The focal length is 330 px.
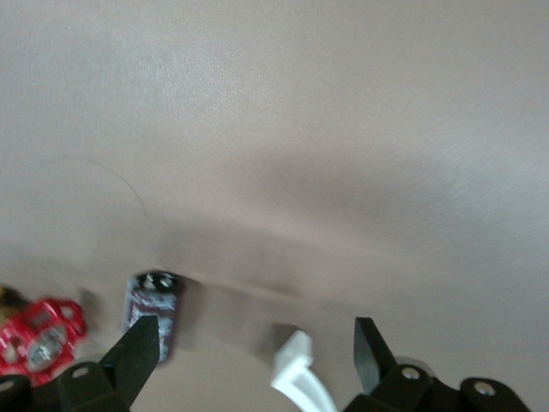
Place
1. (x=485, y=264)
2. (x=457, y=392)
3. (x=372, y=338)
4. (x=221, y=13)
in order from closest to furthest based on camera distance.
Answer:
(x=457, y=392) < (x=372, y=338) < (x=221, y=13) < (x=485, y=264)

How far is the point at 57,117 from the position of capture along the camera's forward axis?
0.180m

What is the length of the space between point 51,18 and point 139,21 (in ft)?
0.149

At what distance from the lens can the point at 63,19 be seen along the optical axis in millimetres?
169

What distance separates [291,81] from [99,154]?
0.369ft

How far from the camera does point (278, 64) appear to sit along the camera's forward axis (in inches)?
6.63

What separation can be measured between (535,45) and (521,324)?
0.495 feet

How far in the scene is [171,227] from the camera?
190 mm

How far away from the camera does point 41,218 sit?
19.3 centimetres

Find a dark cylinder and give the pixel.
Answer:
(155, 312)

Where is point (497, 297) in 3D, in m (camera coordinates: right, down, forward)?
(0.127, 0.050, 0.189)

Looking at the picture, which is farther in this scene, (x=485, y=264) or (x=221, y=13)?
(x=485, y=264)

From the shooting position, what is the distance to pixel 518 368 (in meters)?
0.198

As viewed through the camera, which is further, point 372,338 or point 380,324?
point 380,324

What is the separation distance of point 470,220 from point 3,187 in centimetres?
26.4

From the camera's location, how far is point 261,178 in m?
0.181

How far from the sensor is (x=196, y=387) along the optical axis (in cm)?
21.2

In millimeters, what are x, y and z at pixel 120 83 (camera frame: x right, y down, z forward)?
(-83, -66, 174)
